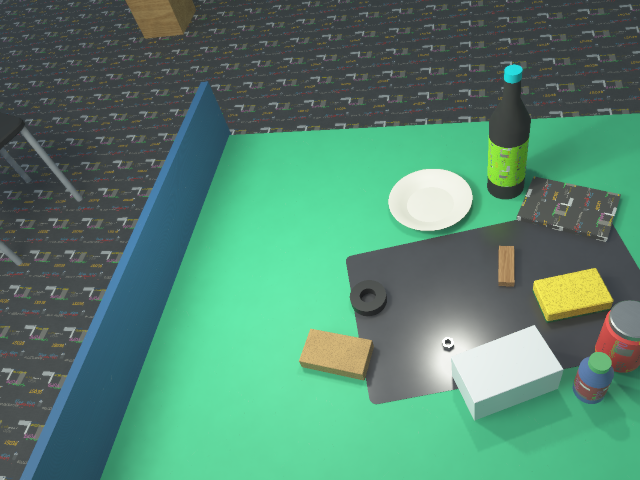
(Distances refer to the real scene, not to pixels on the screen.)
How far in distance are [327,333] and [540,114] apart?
5.412 feet

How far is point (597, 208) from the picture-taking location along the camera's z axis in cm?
110.5

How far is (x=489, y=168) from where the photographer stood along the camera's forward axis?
45.30 inches

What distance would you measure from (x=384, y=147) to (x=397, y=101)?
3.994ft

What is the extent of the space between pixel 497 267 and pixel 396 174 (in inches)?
13.39

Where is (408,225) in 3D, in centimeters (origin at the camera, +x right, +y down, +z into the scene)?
(18.6, -3.1, 116.8)

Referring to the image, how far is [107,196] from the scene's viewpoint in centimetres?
251.7

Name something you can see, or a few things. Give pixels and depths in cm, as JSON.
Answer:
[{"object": "plate", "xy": [430, 199], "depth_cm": 122.2}, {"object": "block", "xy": [506, 266], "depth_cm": 106.5}]

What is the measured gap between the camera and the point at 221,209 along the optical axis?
134.7 centimetres

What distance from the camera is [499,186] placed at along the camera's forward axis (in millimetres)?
1159

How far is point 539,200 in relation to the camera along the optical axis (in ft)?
3.763

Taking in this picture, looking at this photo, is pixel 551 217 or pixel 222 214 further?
pixel 222 214

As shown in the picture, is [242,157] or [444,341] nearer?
[444,341]

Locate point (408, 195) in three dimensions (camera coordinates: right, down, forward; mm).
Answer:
(198, -100, 1240)

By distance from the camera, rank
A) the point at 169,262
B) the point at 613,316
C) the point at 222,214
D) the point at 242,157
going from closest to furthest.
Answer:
the point at 613,316
the point at 169,262
the point at 222,214
the point at 242,157

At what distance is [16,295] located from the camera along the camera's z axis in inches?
88.80

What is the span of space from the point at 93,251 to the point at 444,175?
64.75 inches

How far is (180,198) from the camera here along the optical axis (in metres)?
1.264
